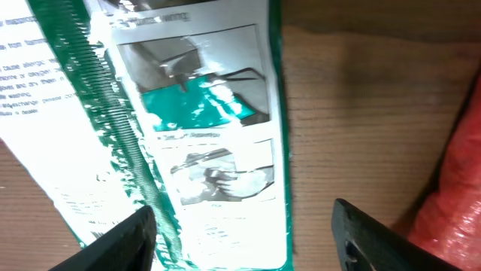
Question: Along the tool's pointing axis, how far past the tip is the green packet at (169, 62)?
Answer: 0.019 meters

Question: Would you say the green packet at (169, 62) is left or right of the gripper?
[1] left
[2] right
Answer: 1

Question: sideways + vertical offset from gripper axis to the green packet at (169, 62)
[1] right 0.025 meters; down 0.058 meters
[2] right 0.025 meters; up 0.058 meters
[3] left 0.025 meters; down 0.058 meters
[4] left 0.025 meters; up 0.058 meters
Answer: 4

